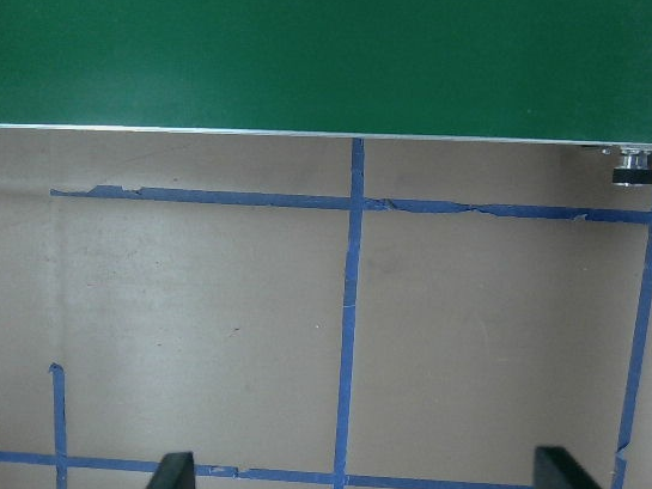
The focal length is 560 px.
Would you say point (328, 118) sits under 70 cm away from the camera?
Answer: yes
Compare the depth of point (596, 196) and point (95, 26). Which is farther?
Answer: point (596, 196)
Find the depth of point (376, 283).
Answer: 45.5 cm
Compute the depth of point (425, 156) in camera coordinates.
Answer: 44.1 cm
